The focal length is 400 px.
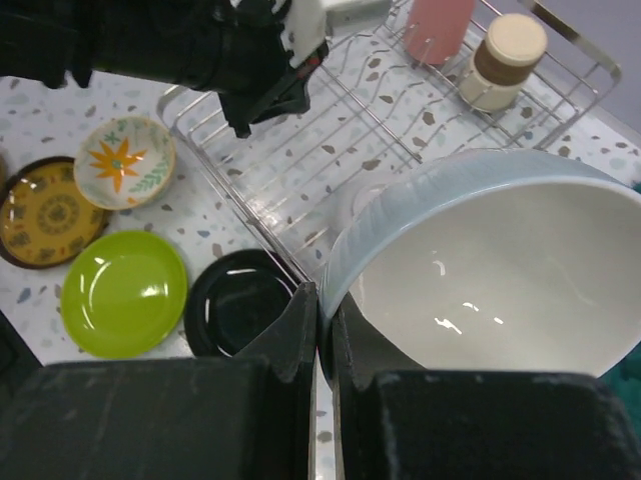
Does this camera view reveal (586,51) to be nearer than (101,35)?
No

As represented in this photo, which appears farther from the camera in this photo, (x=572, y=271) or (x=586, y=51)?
(x=586, y=51)

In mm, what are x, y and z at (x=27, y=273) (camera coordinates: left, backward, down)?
(376, -486, 34)

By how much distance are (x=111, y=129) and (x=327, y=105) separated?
0.899 feet

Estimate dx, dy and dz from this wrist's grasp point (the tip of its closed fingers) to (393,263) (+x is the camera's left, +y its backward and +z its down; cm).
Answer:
(-2.8, -1.2, -1.1)

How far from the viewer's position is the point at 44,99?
55.5 cm

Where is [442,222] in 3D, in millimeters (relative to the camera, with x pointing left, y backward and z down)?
(-45, -157, -9)

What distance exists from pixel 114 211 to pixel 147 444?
545 millimetres

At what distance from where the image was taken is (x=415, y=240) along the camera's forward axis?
0.160 metres

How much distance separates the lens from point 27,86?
562mm

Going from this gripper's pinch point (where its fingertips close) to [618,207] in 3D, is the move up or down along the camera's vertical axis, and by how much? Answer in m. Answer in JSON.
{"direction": "up", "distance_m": 0.030}

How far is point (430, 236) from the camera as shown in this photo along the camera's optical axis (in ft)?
0.525

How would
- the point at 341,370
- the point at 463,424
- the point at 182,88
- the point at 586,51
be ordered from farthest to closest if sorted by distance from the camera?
the point at 182,88, the point at 586,51, the point at 341,370, the point at 463,424

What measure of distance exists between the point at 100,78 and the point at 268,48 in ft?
1.400

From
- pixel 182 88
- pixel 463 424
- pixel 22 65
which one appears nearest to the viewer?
pixel 463 424

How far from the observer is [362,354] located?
0.083m

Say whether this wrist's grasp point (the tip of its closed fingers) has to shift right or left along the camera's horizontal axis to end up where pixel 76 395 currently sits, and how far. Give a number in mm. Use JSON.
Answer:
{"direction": "left", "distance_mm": 20}

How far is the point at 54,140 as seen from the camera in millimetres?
536

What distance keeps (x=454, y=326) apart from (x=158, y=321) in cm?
38.2

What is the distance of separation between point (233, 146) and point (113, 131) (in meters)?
0.146

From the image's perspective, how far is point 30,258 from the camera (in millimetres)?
483

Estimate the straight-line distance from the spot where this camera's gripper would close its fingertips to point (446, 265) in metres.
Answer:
0.056

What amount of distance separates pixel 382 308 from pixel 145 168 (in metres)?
0.448

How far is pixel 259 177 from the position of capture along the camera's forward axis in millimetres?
508

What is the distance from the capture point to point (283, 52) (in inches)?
10.32

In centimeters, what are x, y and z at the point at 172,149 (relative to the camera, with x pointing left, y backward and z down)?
(18.4, -46.5, -11.5)

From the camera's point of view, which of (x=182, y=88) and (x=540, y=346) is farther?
(x=182, y=88)
